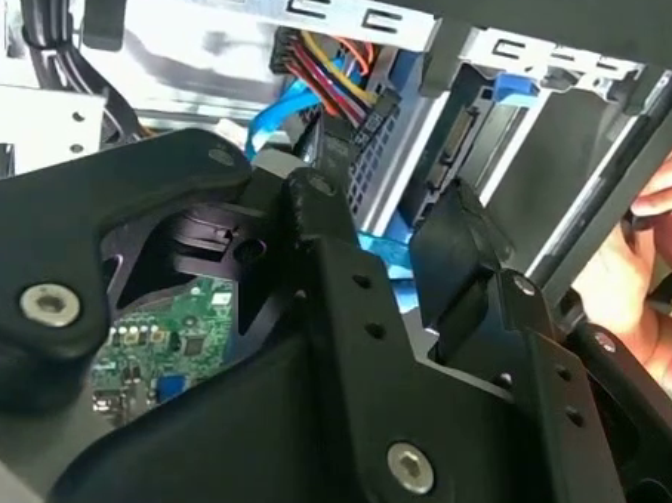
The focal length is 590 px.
Operator: Relative to the camera, is pixel [505, 212] farther off than pixel [355, 367]? Yes or no?
Robot: Yes.
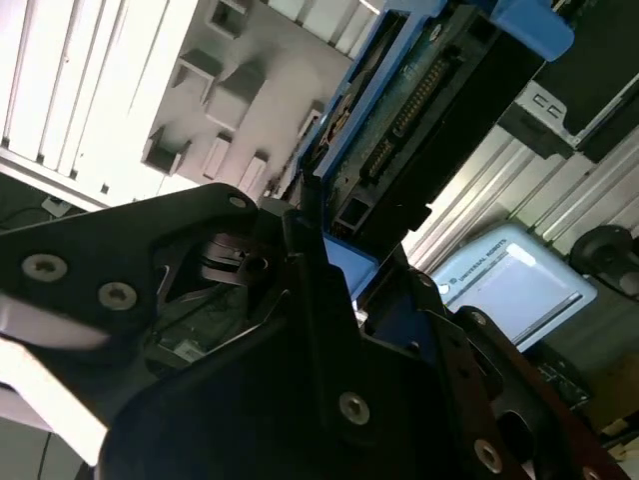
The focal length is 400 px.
Operator: Relative to the camera, is pixel [97, 328] farther off than pixel [626, 360]? Yes or no?
Robot: No.
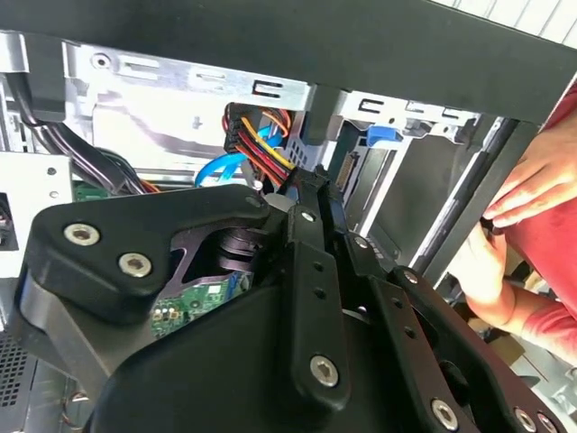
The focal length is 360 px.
Operator: Relative to the camera, is pixel [470, 102] farther off than pixel [74, 275]? Yes or no?
Robot: Yes.
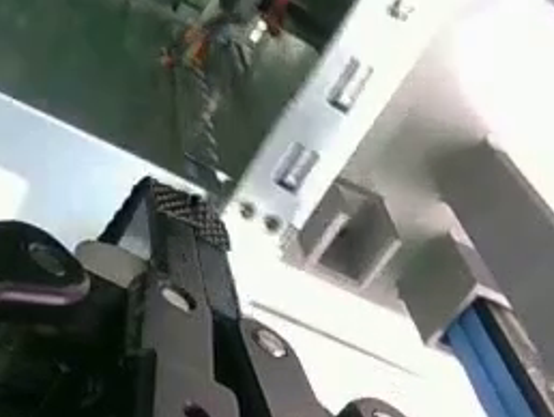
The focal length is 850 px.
Operator: Relative to the camera, is pixel [550, 403] farther off than pixel [24, 80]? Yes or no?
Robot: Yes.
